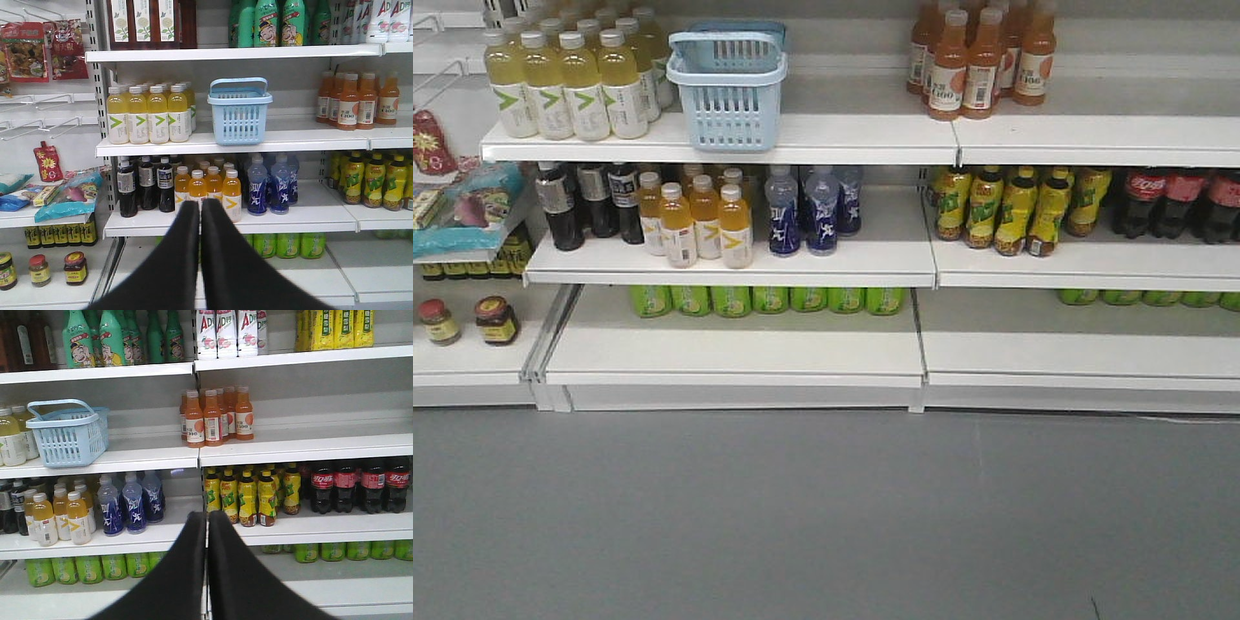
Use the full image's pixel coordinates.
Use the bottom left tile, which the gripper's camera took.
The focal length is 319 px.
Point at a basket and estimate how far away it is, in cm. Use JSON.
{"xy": [68, 433], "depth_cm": 96.5}
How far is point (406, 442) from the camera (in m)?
1.036
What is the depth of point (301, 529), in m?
1.122
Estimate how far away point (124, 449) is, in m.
1.189
